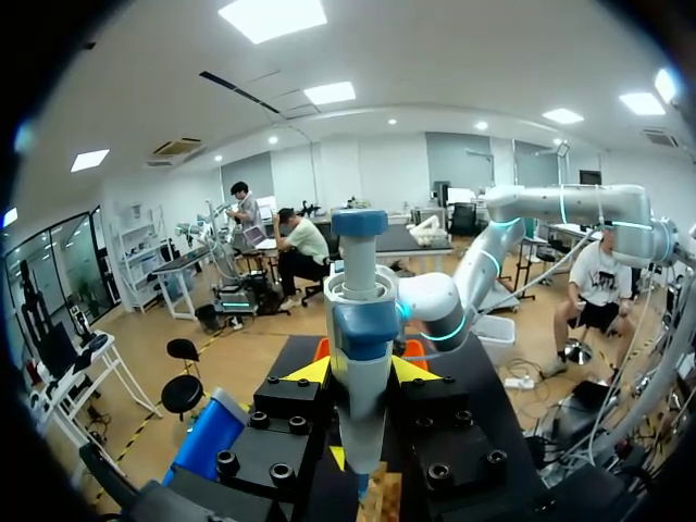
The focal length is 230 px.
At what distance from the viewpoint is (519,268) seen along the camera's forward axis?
2050 millimetres

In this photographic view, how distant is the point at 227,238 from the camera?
107.97 inches

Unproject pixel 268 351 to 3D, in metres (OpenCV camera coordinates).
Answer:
(-0.821, 0.731, 1.899)

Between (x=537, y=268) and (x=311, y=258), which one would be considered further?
(x=537, y=268)

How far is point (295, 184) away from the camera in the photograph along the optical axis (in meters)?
5.143

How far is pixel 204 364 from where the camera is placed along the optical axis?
1690 millimetres

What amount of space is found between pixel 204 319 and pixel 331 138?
4.317m

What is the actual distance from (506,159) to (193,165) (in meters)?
7.440

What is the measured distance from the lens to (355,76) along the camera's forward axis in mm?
1950

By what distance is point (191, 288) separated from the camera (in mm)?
3408

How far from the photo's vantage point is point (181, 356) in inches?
41.94

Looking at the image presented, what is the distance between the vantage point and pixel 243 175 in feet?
16.800

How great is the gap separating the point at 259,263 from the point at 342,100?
259.7 cm

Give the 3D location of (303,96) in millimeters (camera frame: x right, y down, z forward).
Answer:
(-714, -2296, 2320)

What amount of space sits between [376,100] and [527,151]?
14.243 feet

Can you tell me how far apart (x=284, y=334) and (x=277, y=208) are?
13.450 feet

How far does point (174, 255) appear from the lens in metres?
3.764

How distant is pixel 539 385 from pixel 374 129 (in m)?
5.043

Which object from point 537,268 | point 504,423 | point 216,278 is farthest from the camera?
point 216,278

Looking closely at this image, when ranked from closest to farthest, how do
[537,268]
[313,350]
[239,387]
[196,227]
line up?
[313,350] → [239,387] → [196,227] → [537,268]

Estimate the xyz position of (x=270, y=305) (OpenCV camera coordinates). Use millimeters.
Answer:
(-1067, 406, 2635)

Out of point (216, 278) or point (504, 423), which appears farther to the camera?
point (216, 278)

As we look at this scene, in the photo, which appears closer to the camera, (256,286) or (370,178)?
(256,286)
